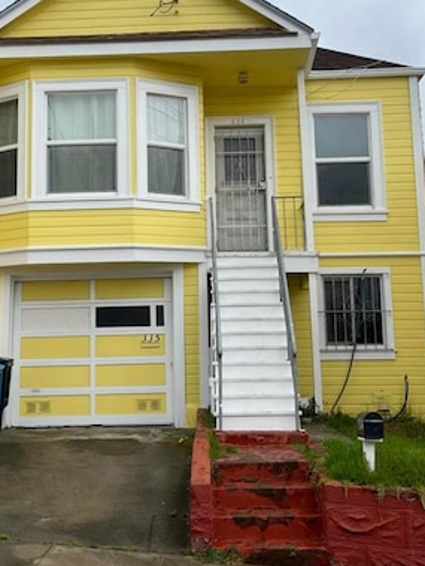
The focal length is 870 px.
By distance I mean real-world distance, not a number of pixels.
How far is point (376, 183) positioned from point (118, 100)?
14.7 feet

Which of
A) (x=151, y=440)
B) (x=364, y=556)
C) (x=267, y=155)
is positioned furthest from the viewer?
(x=267, y=155)

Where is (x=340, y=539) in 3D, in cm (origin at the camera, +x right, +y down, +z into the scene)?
(105, 209, 740)

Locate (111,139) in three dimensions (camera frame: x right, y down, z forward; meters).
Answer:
(-1.46, -2.08, 12.36)

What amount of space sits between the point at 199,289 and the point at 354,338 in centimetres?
278

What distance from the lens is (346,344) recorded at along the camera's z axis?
13842mm

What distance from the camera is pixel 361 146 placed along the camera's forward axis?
14.2 meters

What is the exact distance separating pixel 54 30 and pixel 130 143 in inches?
84.2

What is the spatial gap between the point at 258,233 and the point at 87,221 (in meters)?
3.03

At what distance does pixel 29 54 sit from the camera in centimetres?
1213

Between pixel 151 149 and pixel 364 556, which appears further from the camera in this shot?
pixel 151 149

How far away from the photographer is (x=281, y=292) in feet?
38.8

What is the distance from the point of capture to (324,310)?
45.5 feet

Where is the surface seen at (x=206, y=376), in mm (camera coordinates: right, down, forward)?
(-90, 1296, 12435)

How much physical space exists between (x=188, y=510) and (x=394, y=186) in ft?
24.1

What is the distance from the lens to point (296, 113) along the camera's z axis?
14.0 metres

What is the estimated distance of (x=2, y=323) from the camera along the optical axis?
41.3 feet

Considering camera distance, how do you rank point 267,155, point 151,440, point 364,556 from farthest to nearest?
point 267,155 → point 151,440 → point 364,556

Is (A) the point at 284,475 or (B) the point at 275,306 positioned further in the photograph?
(B) the point at 275,306

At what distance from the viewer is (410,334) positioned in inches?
545

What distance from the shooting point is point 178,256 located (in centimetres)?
1234

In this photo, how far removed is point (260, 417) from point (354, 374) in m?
4.45

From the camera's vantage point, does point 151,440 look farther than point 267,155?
No
